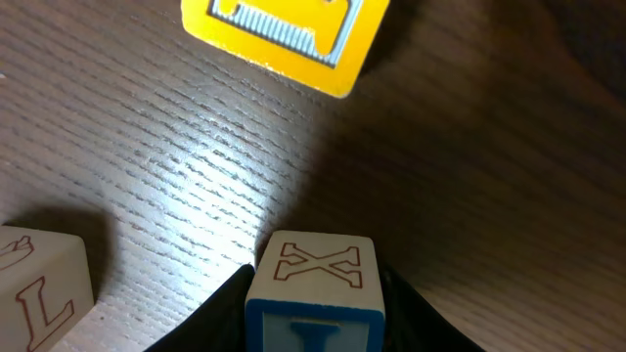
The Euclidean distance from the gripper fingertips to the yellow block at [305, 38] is 2.8 inches.
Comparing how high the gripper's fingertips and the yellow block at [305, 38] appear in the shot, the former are lower.
